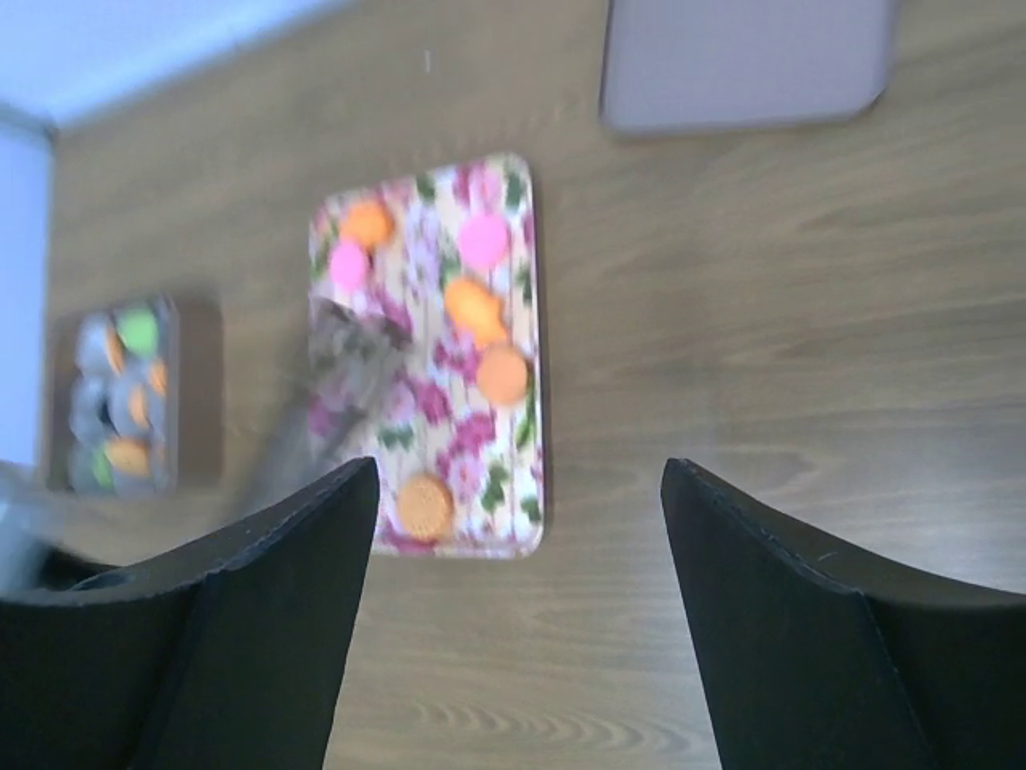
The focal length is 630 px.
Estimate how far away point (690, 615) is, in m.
0.113
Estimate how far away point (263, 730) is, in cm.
7.9
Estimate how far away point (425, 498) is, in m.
0.496
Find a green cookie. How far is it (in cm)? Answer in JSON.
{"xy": [137, 324], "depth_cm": 65.0}
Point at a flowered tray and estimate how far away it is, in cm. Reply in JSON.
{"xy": [440, 429], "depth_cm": 50.8}
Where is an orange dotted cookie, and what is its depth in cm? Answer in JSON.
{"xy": [425, 506], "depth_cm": 49.5}
